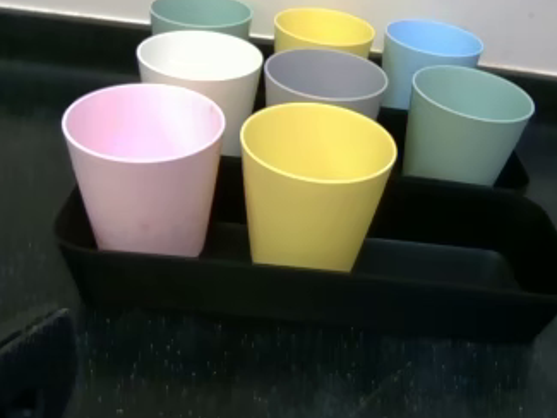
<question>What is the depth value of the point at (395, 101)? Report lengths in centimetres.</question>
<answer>Estimated at 41.3 centimetres.</answer>
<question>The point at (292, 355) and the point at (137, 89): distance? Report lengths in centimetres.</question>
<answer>15.7 centimetres</answer>
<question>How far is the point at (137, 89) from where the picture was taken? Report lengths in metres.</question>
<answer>The camera is 0.292 metres from the point at (137, 89).</answer>
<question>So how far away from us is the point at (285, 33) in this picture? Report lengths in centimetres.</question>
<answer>39.2 centimetres or so.</answer>
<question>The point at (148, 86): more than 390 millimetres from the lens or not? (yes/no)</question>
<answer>No.</answer>
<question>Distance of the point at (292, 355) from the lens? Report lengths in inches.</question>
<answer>Roughly 10.9 inches from the viewpoint.</answer>
